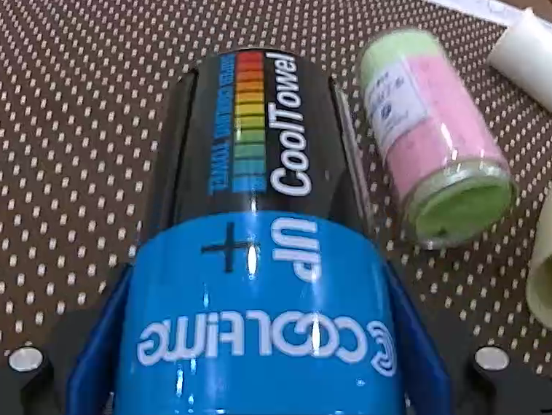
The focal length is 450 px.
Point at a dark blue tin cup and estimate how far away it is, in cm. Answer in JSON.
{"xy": [258, 330], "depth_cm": 7.5}
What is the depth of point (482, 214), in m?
0.203
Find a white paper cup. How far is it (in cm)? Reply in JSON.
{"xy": [525, 54], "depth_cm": 31.5}
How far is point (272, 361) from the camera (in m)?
0.072
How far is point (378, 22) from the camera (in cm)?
37.6
